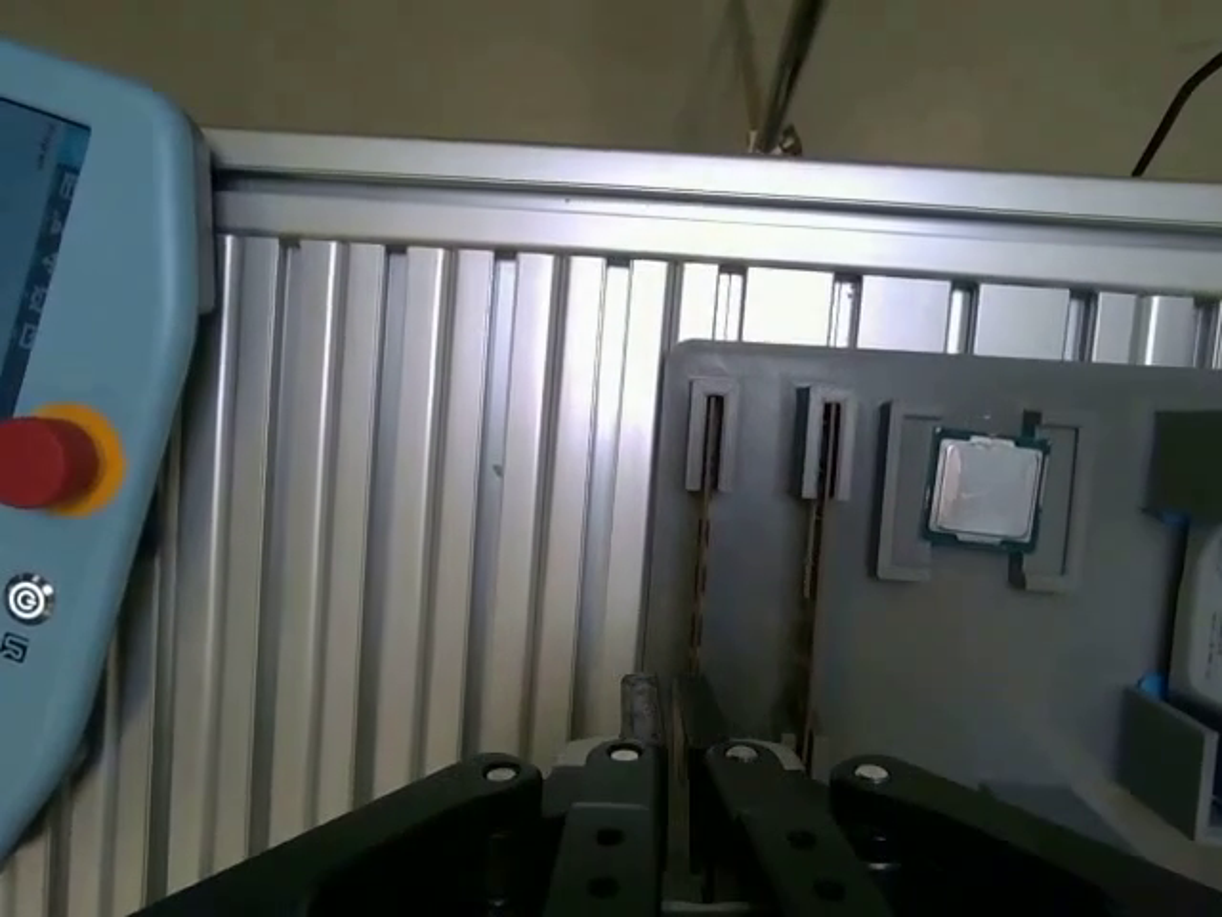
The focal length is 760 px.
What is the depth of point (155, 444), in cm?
24.7
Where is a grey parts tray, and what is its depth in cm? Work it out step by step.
Pixel: (978, 663)
Endpoints: (654, 547), (1168, 582)
Span in pixels = sqrt((1168 - 654)**2 + (582 - 547)**2) = 515 px
Real span ~ 17.0 cm
Distance from the camera = focal length * real span / span in pixels = 760 * 17.0 / 515 = 25.1 cm
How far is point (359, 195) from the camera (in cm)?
27.0
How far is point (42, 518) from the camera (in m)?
0.246
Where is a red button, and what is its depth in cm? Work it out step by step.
Pixel: (48, 457)
Endpoints: (49, 419), (49, 505)
Span in pixels = 505 - 419 = 86 px
Real span ~ 2.6 cm
Distance from the camera = focal length * real span / span in pixels = 760 * 2.6 / 86 = 23.0 cm
